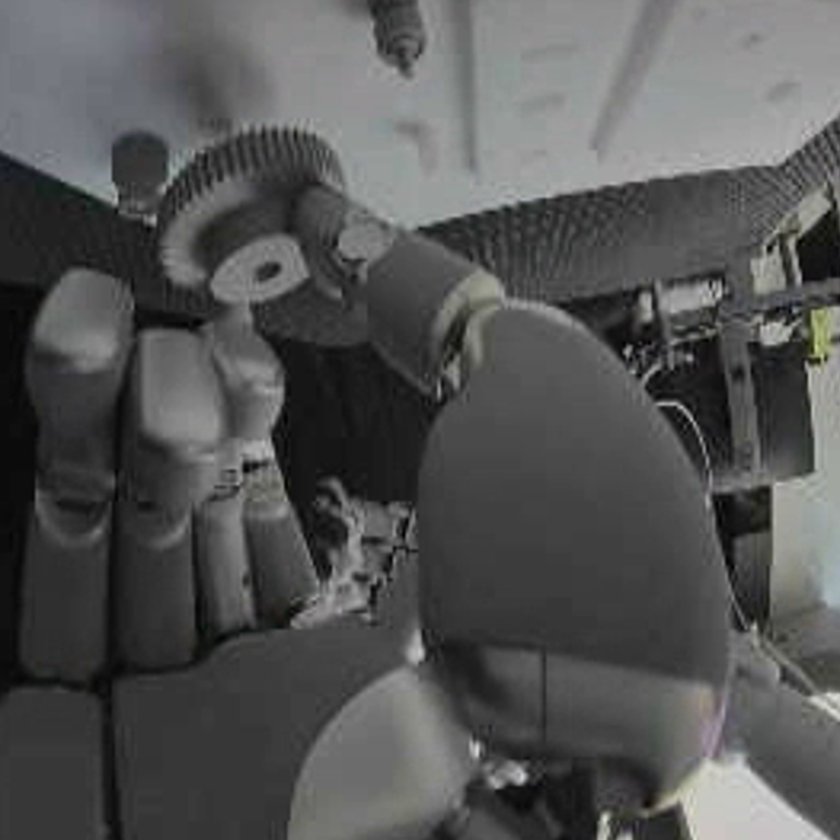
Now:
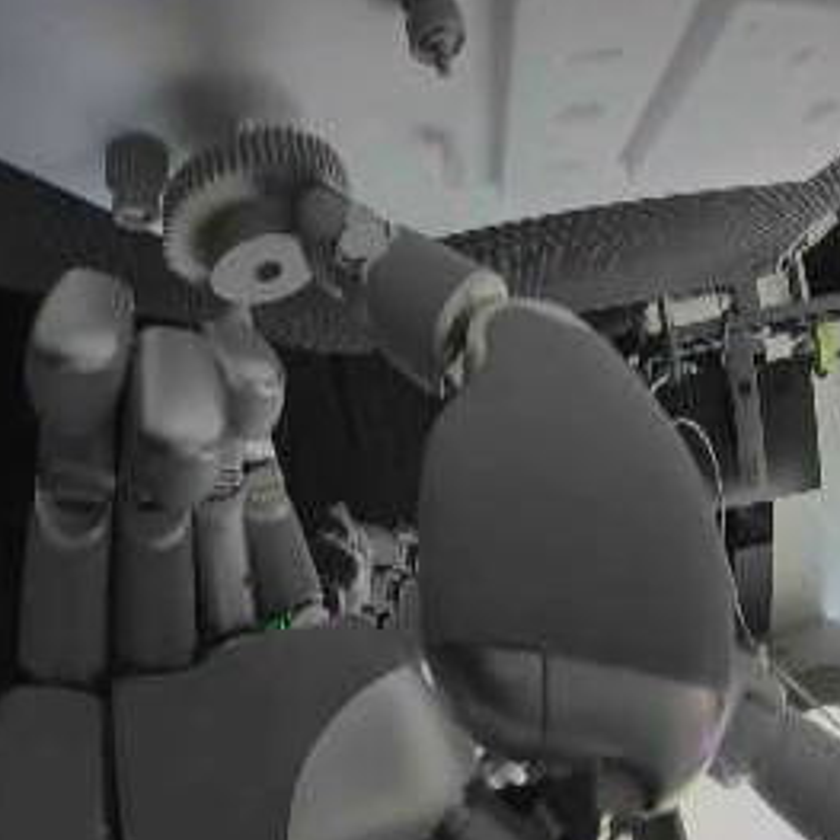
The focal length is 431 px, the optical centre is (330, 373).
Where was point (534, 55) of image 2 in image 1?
[495, 53]
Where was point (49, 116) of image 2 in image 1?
[59, 118]
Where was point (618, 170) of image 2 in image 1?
[586, 157]
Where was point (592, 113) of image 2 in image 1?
[556, 103]
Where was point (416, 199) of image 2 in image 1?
[400, 189]
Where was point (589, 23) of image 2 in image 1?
[542, 22]
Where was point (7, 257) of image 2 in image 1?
[14, 252]
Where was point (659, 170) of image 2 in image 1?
[627, 156]
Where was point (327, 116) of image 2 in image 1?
[316, 115]
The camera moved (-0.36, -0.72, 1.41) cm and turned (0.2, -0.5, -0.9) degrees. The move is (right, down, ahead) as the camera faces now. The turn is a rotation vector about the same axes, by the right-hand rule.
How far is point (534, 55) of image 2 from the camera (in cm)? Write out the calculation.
Match in image 1: (495, 53)
Lens distortion: too large to triangulate
Depth ≈ 10.0 cm
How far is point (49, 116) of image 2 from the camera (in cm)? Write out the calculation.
Match in image 1: (59, 118)
Lens distortion: too large to triangulate
Depth ≈ 10.7 cm
